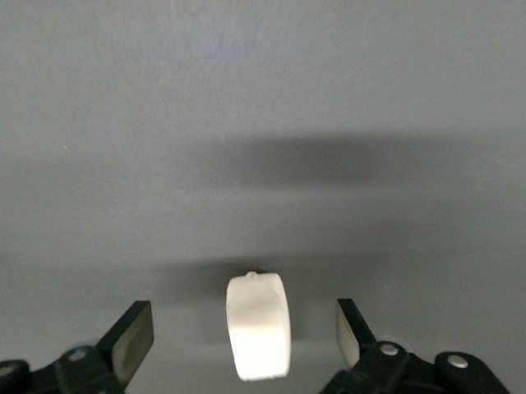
Q: I'm curious how wide the bun seen at (259, 327) is. Report lengths in millimeters. Reply in plain English.
A: Looks like 37 millimeters.
Q: how long is the thing, the bun seen at (259, 327)
Report lengths in millimeters. Reply in plain English.
A: Probably 63 millimeters.
